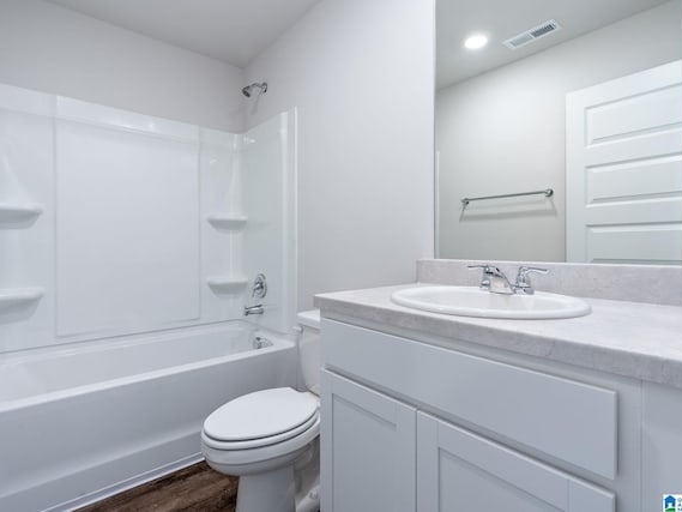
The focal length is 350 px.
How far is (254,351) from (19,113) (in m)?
1.82

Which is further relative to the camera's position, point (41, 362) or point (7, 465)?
point (41, 362)

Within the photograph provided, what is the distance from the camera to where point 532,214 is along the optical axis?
1273 millimetres

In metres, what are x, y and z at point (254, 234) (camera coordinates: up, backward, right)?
(0.16, -2.50, -0.63)

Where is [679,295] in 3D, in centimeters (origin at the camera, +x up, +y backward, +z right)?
(-10, -94, 87)

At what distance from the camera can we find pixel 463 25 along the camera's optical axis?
143 cm

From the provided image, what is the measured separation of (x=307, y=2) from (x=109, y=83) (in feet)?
4.31

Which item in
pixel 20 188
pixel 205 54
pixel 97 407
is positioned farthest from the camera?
pixel 205 54

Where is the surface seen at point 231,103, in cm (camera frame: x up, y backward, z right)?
(118, -265, -85)

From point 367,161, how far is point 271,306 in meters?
1.17

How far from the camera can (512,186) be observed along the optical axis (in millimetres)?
1333

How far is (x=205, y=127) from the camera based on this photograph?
2.50 meters

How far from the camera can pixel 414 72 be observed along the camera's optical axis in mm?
1533

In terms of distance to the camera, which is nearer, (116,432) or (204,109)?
(116,432)

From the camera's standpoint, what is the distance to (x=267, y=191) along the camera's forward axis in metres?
2.35

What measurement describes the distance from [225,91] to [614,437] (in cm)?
287

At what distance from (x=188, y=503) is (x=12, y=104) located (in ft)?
7.21

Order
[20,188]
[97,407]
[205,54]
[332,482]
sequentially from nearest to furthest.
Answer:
[332,482], [97,407], [20,188], [205,54]

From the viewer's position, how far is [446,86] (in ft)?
4.87

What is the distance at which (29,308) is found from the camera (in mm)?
1829

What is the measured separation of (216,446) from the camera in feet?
3.83

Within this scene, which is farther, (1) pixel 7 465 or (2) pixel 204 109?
(2) pixel 204 109

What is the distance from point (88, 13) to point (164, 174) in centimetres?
99
